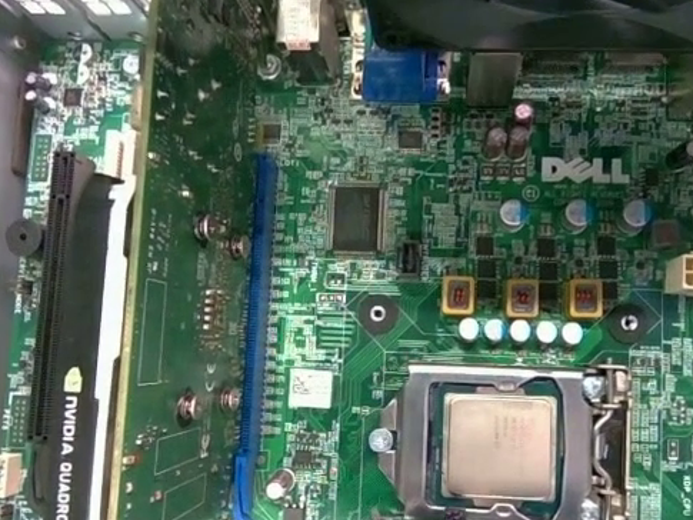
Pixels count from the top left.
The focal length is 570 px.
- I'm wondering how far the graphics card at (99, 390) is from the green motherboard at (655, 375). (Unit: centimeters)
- I get 14.6 cm.
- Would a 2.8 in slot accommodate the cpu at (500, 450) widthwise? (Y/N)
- Y
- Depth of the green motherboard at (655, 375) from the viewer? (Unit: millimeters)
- Somewhere near 167 mm.
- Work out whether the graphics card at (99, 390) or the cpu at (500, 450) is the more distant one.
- The cpu is further away.
